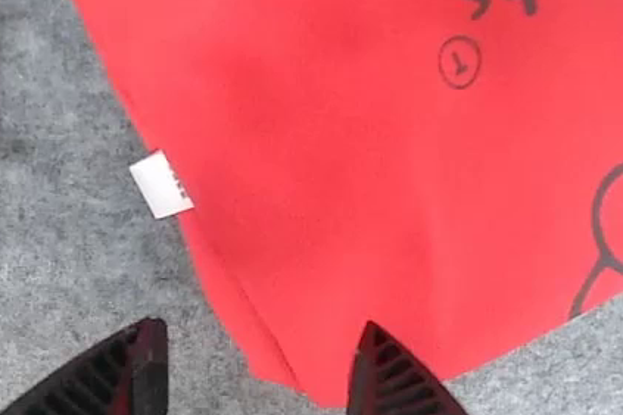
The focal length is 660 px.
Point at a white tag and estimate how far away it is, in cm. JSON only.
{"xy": [161, 186], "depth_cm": 15.0}
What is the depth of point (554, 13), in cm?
14.5
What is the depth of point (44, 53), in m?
0.176
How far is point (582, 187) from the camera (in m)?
0.155
